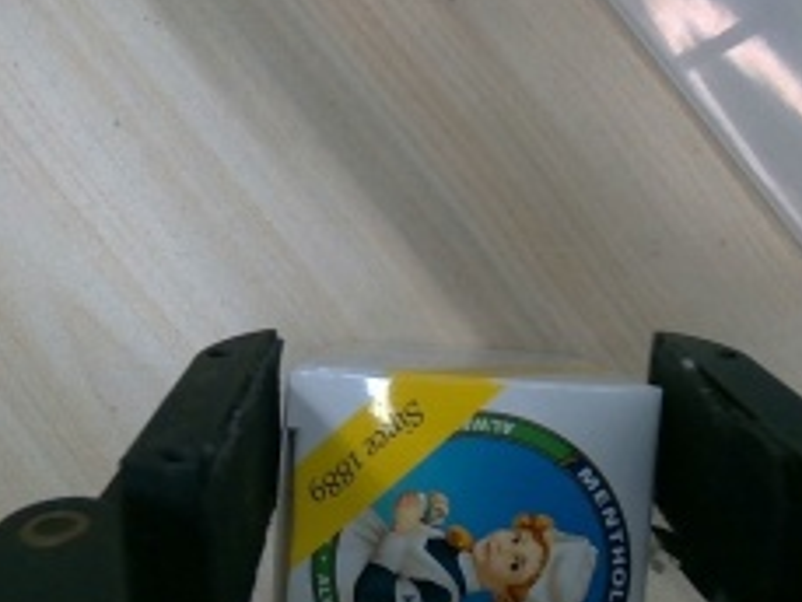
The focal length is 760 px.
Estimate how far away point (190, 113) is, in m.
0.152
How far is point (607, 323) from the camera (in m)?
0.152
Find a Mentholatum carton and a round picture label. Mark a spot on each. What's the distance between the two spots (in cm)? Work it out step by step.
Mentholatum carton: pixel (467, 491), depth: about 8.3 cm
Round picture label: pixel (474, 575), depth: about 8.4 cm
Gap in the image plane: about 0.9 cm
Depth gap = 8.4 - 8.3 = 0.1 cm
Total distance = sqrt(gap in the image plane^2 + depth gap^2) = sqrt(0.9^2 + 0.1^2) = 0.9 cm
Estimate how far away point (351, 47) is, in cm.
15.1
